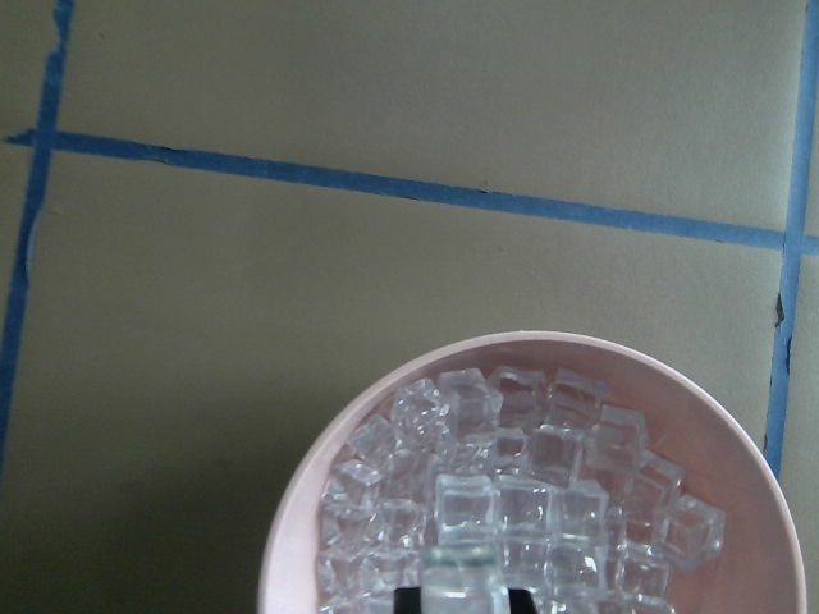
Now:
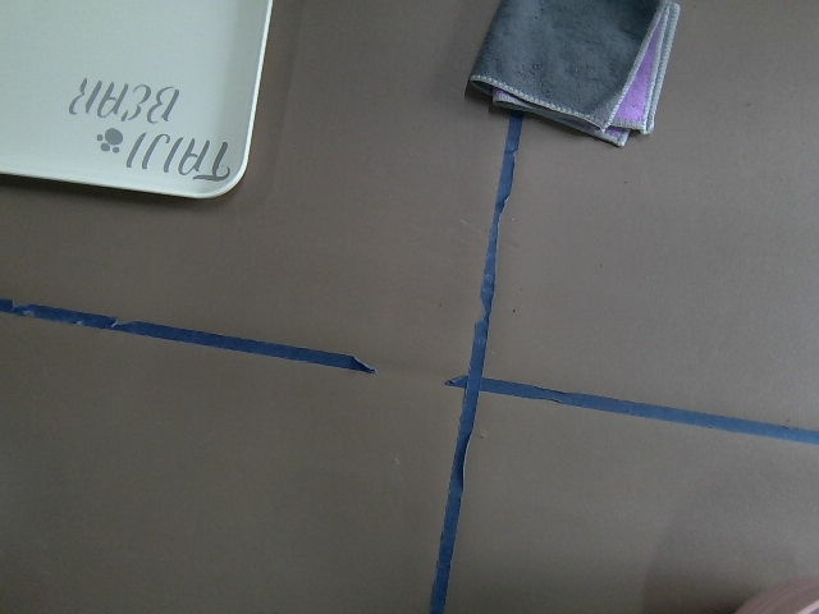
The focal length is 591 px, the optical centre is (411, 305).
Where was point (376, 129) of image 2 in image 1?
out of view
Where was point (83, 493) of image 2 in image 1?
out of view
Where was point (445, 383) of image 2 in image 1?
[6, 139]
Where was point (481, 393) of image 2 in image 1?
[54, 152]
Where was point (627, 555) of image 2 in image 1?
[261, 368]
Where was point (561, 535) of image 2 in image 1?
[168, 344]
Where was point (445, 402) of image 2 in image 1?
[6, 165]
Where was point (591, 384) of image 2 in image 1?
[212, 137]
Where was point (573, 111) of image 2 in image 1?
out of view
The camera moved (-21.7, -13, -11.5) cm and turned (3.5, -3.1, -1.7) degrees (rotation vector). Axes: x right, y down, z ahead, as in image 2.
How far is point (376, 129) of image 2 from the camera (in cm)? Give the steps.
Match in image 1: out of view, so can't triangulate
Estimated depth ≈ 45.3 cm
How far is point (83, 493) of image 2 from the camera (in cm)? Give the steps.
Match in image 1: out of view, so can't triangulate
Estimated depth ≈ 42.9 cm
